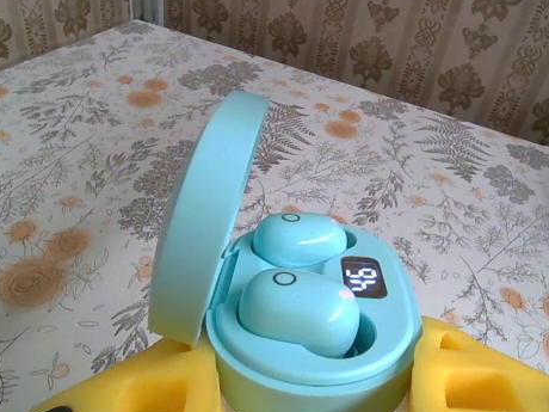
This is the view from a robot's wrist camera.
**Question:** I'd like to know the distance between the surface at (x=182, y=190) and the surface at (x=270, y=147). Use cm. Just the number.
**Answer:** 45.5

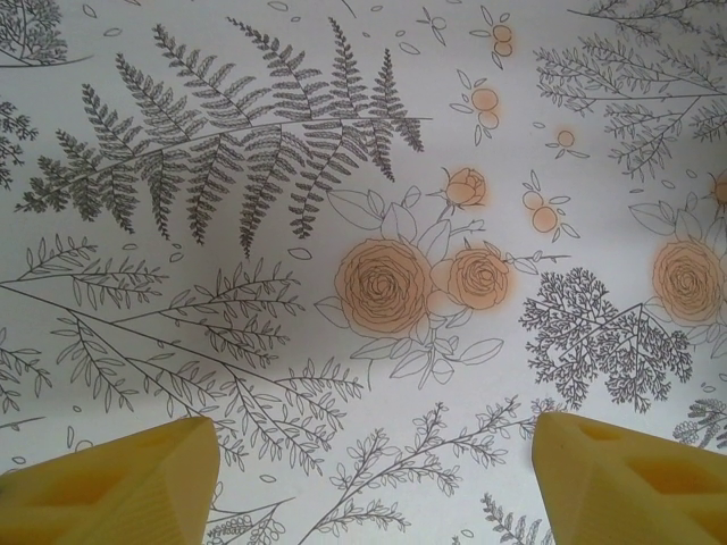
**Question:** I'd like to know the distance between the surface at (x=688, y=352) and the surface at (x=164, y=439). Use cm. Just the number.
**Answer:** 22.2

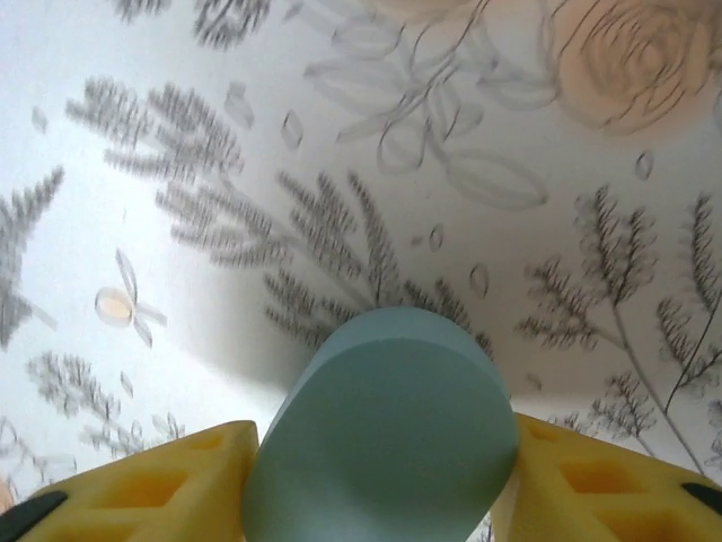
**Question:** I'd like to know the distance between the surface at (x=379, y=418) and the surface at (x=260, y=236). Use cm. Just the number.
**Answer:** 4.3

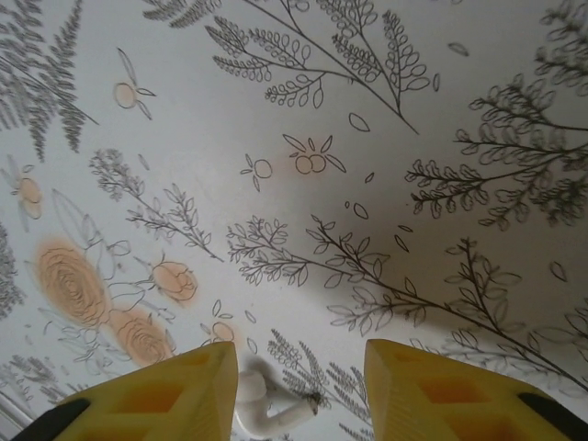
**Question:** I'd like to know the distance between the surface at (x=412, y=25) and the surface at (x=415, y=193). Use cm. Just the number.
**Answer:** 4.0

